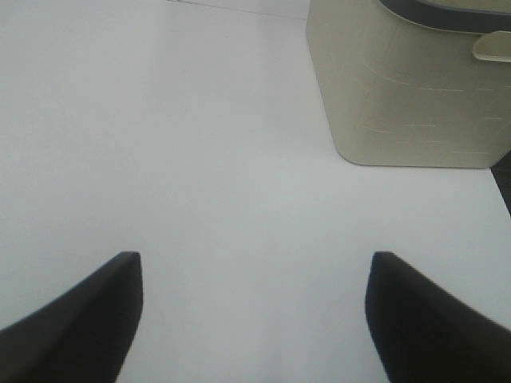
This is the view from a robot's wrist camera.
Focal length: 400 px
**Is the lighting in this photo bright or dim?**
The lighting is bright and fairly even.

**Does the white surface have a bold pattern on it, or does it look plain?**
The white surface looks plain, with no bold pattern.

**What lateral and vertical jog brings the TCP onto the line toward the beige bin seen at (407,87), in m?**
right by 0.149; up by 0.017

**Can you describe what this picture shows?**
A mostly empty white surface is seen from above, with part of a beige bin-like object with a dark band at the top right and two dark gripper fingers at the bottom corners.

